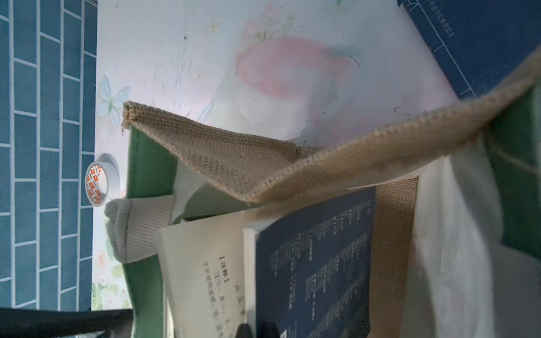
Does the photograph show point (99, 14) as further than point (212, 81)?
Yes

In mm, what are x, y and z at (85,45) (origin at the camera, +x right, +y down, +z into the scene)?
(-424, -262, 552)

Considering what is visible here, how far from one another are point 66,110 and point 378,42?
0.615m

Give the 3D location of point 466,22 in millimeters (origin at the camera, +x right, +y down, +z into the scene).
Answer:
(183, -128, 262)

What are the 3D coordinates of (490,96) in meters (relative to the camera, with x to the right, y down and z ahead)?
(0.055, -0.017, 0.069)

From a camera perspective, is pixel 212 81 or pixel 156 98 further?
pixel 156 98

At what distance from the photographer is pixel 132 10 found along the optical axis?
0.484 meters

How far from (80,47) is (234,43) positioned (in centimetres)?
41.6

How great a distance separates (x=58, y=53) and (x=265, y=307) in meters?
0.675

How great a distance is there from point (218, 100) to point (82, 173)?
0.419 meters

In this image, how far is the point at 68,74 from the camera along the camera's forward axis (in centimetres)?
52.4

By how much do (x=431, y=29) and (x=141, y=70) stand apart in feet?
1.501

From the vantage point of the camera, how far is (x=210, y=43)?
400 millimetres

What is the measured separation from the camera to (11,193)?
0.442m

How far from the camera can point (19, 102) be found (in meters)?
0.449

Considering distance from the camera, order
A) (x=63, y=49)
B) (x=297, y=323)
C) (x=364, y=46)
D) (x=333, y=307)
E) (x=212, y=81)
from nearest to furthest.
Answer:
(x=297, y=323) < (x=333, y=307) < (x=364, y=46) < (x=212, y=81) < (x=63, y=49)

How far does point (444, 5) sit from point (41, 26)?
0.670m

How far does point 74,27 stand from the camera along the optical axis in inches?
20.94

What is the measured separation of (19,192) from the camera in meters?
0.452

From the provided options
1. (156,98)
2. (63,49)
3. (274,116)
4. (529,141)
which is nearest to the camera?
(529,141)

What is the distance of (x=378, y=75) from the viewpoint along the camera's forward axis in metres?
0.299

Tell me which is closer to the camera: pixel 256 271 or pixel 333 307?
pixel 256 271

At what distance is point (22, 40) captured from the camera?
1.487 feet
